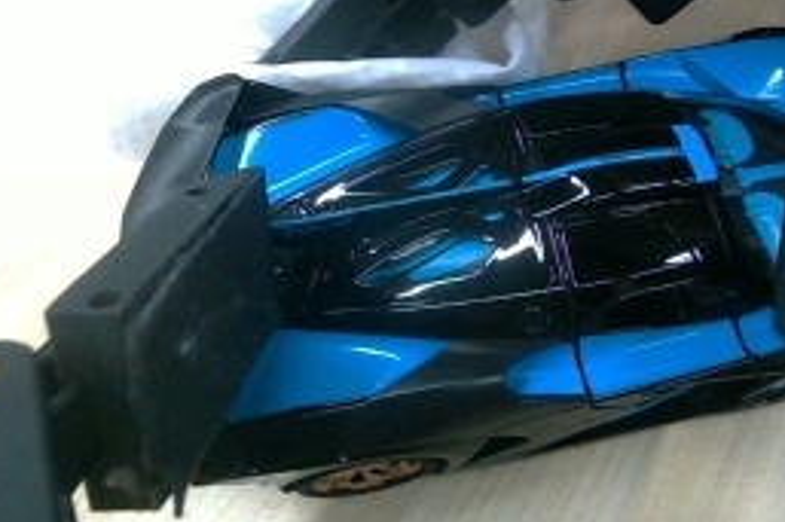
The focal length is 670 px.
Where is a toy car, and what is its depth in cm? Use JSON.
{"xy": [526, 227], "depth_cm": 9.2}
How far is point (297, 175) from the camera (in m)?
0.096
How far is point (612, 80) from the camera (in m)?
0.123
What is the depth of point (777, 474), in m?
0.110
